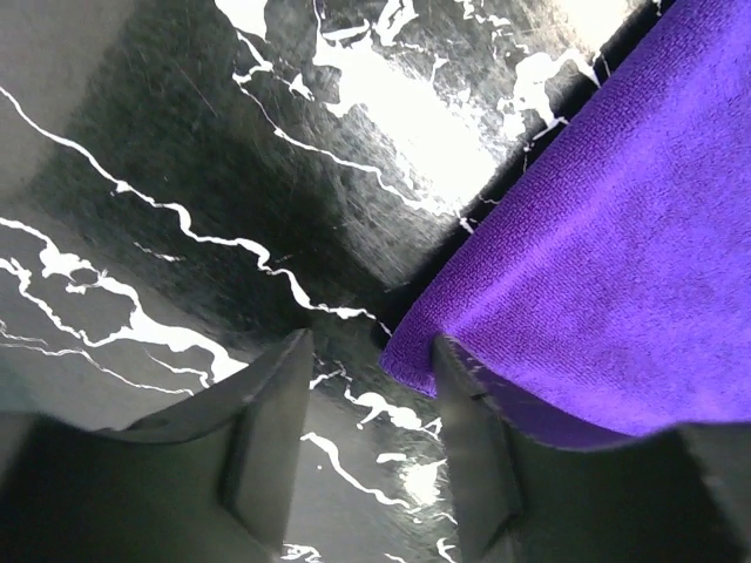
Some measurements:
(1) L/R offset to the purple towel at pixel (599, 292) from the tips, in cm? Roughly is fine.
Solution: right 8 cm
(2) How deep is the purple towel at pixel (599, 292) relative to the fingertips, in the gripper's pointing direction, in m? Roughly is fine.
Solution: ~0.02 m
